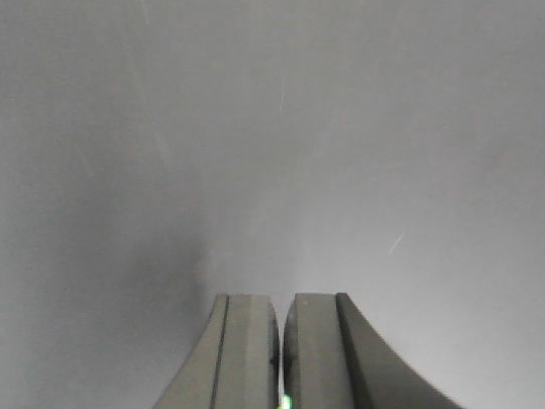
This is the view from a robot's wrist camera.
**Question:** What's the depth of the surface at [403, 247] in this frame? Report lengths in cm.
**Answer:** 29.0 cm

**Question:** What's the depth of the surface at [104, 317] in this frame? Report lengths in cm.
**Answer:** 26.7 cm

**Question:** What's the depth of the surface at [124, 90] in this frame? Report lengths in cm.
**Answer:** 30.4 cm

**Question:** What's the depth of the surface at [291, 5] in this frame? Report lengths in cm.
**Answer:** 32.9 cm

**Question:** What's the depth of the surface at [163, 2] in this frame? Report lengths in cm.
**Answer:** 32.2 cm

